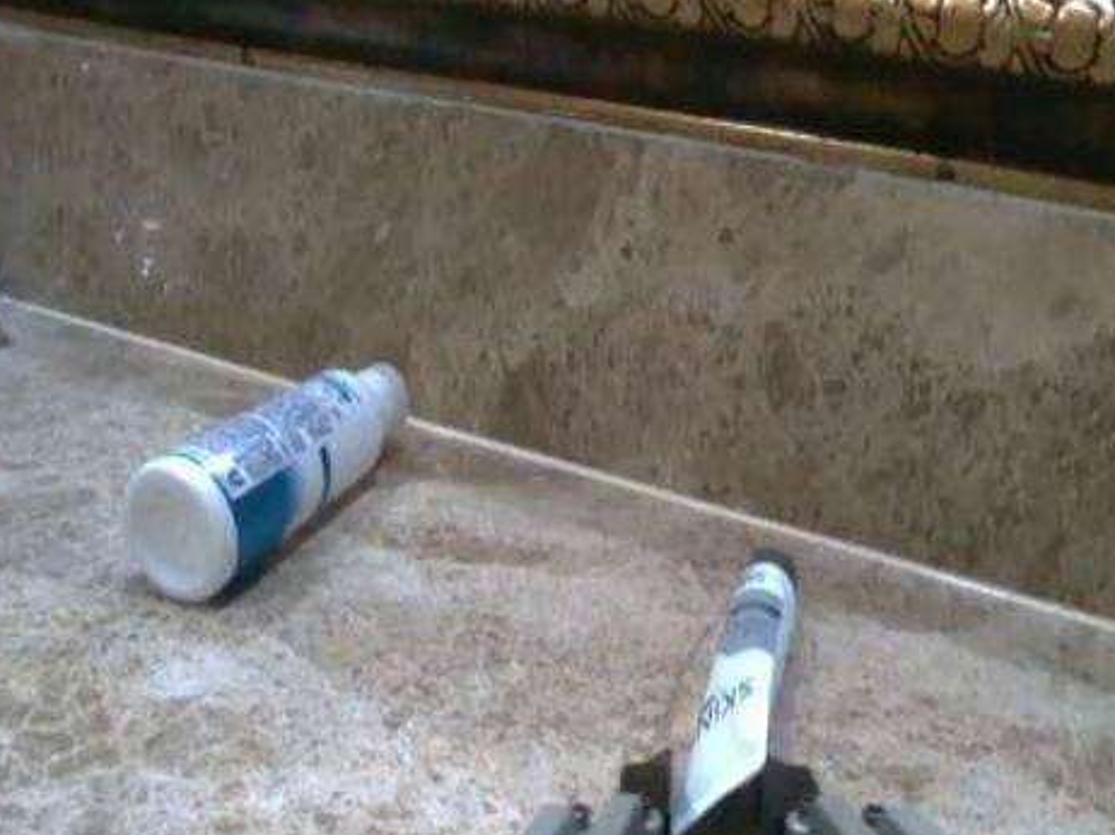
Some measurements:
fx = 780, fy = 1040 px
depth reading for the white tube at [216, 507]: 25.7 centimeters
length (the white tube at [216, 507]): 12.8 centimeters
